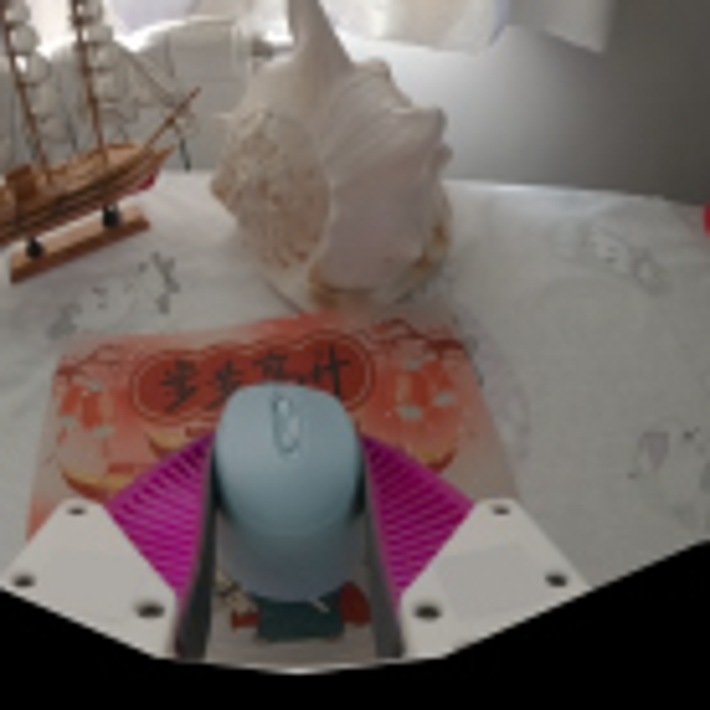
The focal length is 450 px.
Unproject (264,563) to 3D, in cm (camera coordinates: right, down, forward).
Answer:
(-2.7, 7.1, 13.6)

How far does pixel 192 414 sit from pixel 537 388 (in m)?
0.209

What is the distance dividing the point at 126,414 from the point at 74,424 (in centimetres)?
3.3

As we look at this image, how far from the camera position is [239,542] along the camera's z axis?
0.435ft

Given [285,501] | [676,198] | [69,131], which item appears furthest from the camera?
[676,198]

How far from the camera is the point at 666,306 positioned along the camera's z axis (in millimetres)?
324

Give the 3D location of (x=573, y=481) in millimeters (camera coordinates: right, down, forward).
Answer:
(129, 79, 235)

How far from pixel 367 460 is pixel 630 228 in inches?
15.85

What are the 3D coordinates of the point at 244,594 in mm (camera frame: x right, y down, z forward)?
(-47, 117, 187)

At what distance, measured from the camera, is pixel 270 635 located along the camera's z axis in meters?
0.176

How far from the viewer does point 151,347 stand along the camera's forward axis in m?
0.264

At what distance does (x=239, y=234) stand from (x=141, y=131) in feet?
0.388

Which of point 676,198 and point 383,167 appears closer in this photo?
point 383,167

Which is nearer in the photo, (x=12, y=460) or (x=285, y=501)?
(x=285, y=501)

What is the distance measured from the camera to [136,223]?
328 mm

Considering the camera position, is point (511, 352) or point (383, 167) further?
point (511, 352)

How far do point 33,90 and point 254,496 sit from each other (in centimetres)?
28.3

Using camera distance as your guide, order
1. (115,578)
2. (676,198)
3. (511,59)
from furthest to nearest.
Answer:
1. (676,198)
2. (511,59)
3. (115,578)

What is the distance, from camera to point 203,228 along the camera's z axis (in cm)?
33.8

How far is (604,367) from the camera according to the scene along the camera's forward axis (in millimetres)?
285

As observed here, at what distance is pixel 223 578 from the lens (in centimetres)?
18.9

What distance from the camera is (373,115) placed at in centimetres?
22.6

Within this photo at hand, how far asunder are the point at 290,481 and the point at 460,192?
13.83 inches
